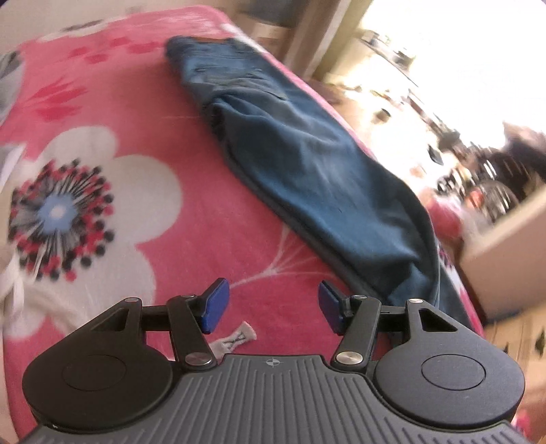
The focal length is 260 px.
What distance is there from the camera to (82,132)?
0.221m

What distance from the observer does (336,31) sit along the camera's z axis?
1282 mm

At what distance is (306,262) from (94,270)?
196 millimetres

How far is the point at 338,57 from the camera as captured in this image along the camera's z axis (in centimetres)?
145.6

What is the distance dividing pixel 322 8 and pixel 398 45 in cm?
64.3

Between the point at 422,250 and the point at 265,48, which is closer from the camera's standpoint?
the point at 422,250

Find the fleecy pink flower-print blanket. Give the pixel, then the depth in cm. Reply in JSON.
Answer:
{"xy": [143, 113], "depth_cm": 26.7}

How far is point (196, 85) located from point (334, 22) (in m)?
1.364

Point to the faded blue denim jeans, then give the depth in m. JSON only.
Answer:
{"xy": [307, 164], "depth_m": 0.284}

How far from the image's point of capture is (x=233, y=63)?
1.145ft

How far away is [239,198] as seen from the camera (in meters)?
0.257

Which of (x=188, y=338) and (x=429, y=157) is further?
(x=429, y=157)

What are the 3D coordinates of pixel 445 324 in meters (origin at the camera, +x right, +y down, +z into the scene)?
(0.064, 0.037, 0.074)

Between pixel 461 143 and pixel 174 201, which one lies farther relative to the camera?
pixel 461 143

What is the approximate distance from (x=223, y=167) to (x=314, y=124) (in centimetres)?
13.7

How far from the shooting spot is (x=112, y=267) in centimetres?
17.9

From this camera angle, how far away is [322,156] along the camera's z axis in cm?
30.3

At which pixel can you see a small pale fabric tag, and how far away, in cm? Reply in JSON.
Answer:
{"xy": [234, 342], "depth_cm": 18.8}

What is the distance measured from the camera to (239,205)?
0.254 m

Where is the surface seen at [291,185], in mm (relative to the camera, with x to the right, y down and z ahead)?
(21, -43, 275)
